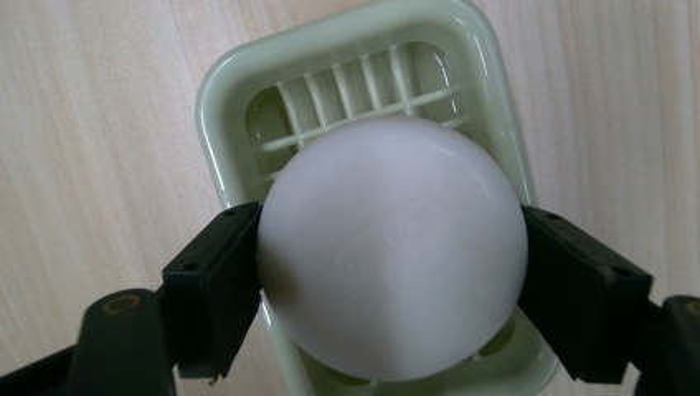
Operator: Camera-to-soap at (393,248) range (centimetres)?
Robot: 6.7 centimetres
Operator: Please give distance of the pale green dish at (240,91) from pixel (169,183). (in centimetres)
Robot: 6.0 centimetres
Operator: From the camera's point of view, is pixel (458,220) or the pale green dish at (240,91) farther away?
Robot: the pale green dish at (240,91)
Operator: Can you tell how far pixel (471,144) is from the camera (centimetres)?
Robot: 7.0 centimetres
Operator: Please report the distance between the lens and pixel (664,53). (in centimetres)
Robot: 11.9 centimetres
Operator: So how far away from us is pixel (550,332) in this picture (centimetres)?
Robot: 7.7 centimetres
